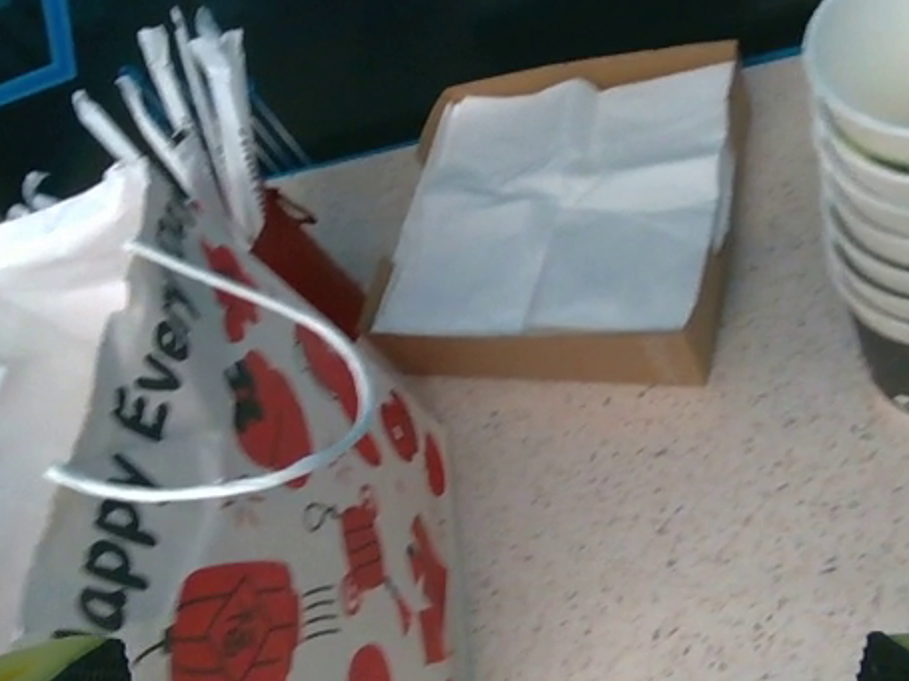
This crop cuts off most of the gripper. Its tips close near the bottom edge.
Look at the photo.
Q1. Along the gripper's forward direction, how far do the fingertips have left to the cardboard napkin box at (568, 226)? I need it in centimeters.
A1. I'd say 39.7 centimeters.

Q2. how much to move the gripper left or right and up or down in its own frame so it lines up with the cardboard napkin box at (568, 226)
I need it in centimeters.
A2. You'd move 5.0 centimeters to the right and 5.2 centimeters down.

